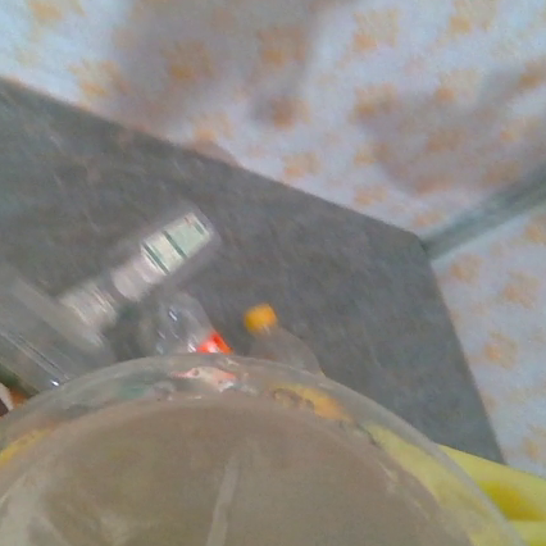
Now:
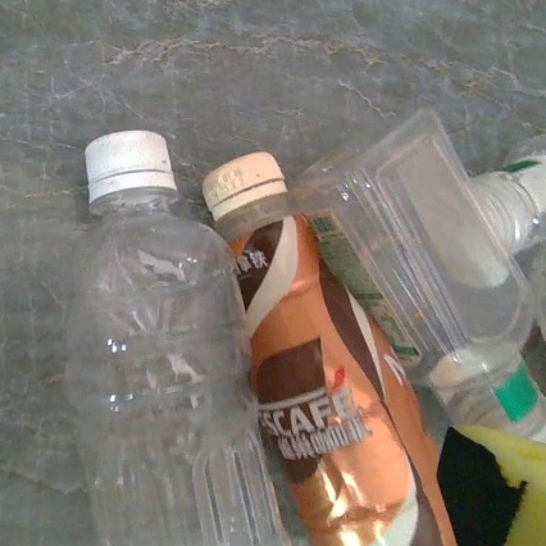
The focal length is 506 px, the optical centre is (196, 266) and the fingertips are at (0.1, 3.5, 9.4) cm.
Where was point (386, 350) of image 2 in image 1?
[20, 401]
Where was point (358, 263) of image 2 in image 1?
out of view
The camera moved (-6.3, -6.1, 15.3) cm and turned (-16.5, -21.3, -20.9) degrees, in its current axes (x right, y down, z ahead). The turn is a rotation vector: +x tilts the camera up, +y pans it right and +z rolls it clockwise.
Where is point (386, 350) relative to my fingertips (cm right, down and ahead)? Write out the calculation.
Same point in image 1: (20, 401)
Lens distortion: small
Without the rotation = (20, 401) rotated by (16.5, 21.3, 20.9) degrees = (206, 217)
Shift in x = 206 − 386 = -180 px
Pixels from centre = 206 − 196 = 10 px
Depth = (focal length × move right − pixels from centre × move ahead) / shift = (506 × (-6.3) − 10 × 15.3) / (-180) = (-3187.8 − 153) / (-180) = -3340.8 / (-180) = 18.6 cm
Right of the camera = (x − centre x) × depth / focal length = (386 − 196) × 18.6 / 506 = 7.0 cm
Down from the camera = (y − centre y) × depth / focal length = (350 − 266) × 18.6 / 506 = 3.1 cm
Offset = (right, down, depth) − fingertips = (7.0, 3.1, 18.6) − (0.1, 3.5, 9.4) = (6.9, -0.4, 9.2) cm
Between the fingers? no
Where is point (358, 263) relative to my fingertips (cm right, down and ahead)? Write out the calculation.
Same point in image 1: out of view, so can't triangulate
Depth ≈ 19.4 cm
Right of the camera = (x − centre x) × depth / focal length = (358 − 196) × 19.4 / 506 = 6.2 cm
Down from the camera = (y − centre y) × depth / focal length = (263 − 266) × 19.4 / 506 = -0.1 cm
Offset = (right, down, depth) − fingertips = (6.2, -0.1, 19.4) − (0.1, 3.5, 9.4) = (6.1, -3.6, 10.0) cm
Between the fingers? no
